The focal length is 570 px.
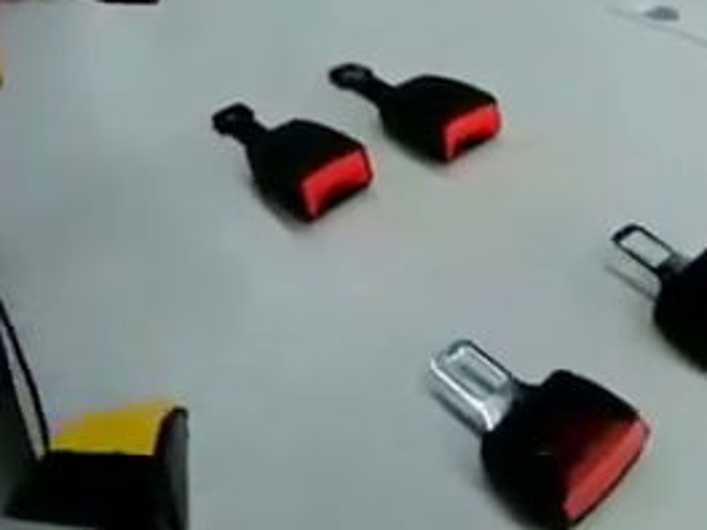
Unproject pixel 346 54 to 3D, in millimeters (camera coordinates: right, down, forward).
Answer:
(-9, -178, 461)

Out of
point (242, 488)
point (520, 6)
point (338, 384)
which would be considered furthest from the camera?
point (520, 6)

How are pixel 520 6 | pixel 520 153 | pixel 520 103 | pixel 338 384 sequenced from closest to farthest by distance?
1. pixel 338 384
2. pixel 520 153
3. pixel 520 103
4. pixel 520 6

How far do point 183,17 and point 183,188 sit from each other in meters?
0.343

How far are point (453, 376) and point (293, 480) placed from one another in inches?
3.17

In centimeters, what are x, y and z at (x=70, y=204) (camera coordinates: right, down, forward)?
(-20.2, -3.4, 36.6)

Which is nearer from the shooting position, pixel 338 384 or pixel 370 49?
pixel 338 384

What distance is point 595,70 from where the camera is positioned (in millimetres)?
392

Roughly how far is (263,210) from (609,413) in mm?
224

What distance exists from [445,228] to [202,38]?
378 mm

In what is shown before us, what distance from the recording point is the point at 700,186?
28.9 cm

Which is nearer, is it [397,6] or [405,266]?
[405,266]

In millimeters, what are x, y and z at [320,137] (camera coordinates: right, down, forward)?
(-20, -72, 318)

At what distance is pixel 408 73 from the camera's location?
0.422 metres

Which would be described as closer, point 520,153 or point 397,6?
point 520,153

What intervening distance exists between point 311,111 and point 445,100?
112 mm

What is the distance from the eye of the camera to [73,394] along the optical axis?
25.5cm

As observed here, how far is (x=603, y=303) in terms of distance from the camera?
24.8 centimetres

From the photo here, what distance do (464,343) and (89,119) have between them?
0.384 m

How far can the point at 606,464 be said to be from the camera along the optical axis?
0.174 m

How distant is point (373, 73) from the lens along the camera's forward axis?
0.420 metres

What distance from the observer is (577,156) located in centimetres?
32.5

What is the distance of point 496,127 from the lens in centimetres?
33.6
